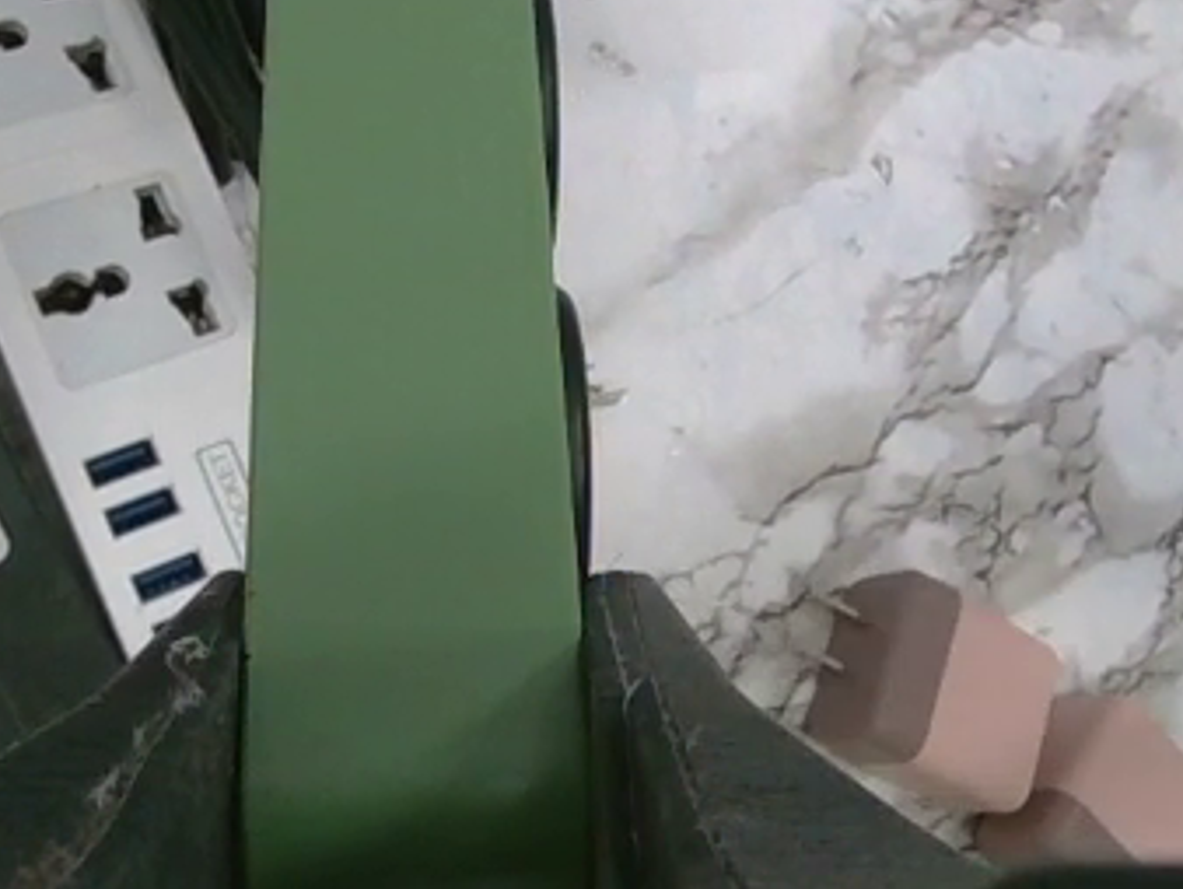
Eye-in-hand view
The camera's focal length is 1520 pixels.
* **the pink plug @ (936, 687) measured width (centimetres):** 4.9
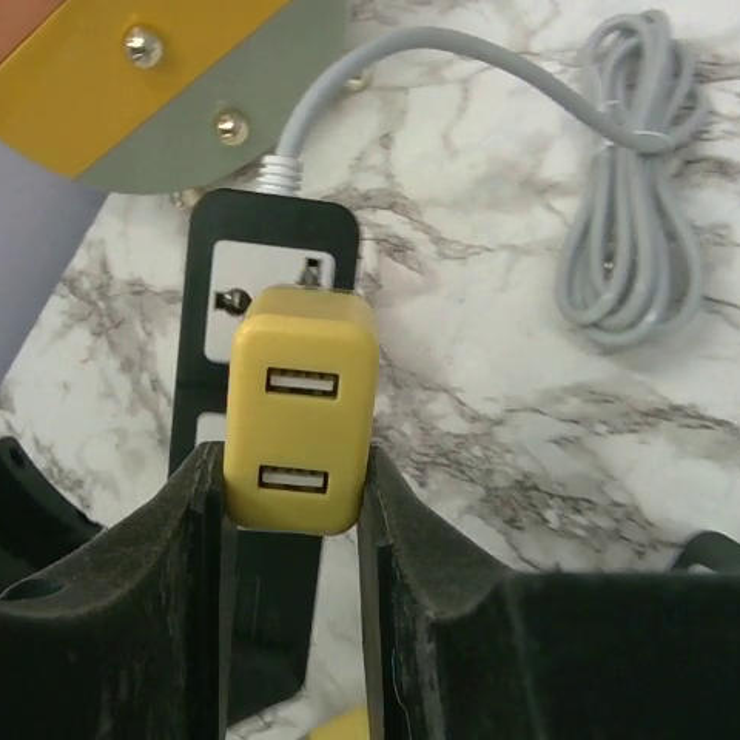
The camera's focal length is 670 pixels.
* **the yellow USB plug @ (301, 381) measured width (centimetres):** 2.5
